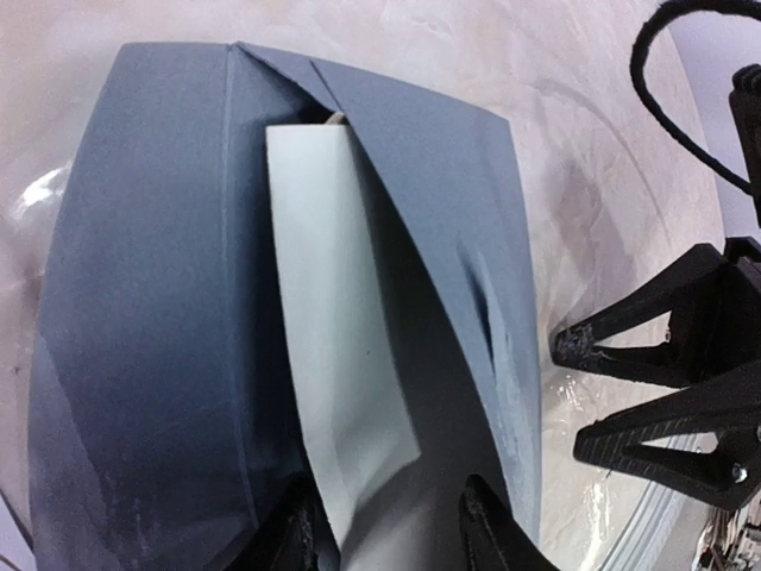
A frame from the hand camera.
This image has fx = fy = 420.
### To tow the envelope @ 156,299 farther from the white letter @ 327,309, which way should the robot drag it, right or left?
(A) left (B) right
A

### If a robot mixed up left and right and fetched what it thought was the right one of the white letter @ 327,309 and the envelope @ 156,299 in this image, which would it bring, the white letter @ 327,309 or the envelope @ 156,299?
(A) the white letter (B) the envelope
B

